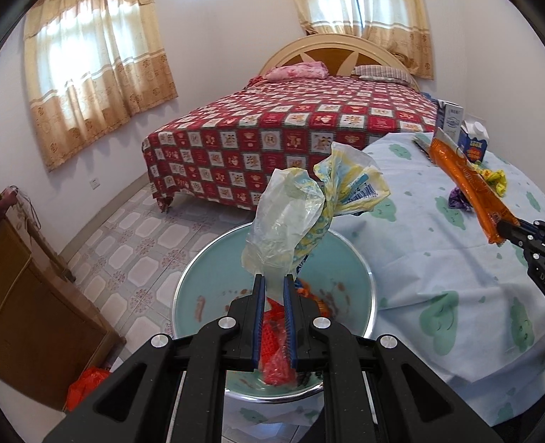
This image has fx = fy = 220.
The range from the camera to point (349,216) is 28.6 cm.
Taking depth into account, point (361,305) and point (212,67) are 311.9 cm apart.
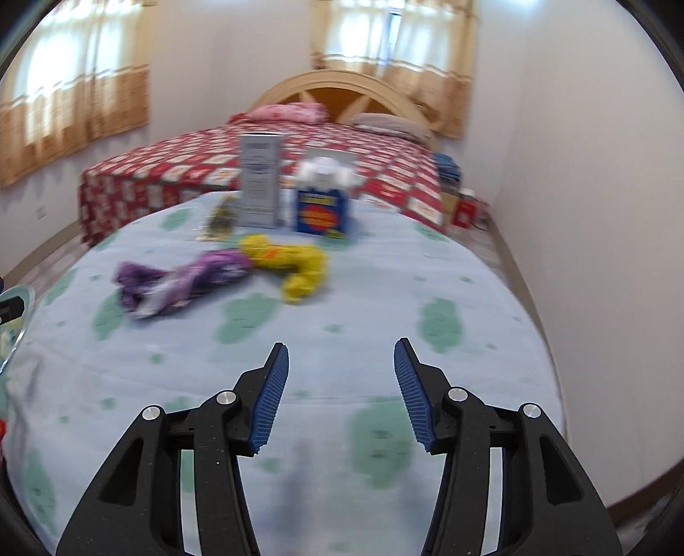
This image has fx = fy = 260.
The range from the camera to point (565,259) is 94.5 cm.
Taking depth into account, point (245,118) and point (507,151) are 239.0 cm apart.
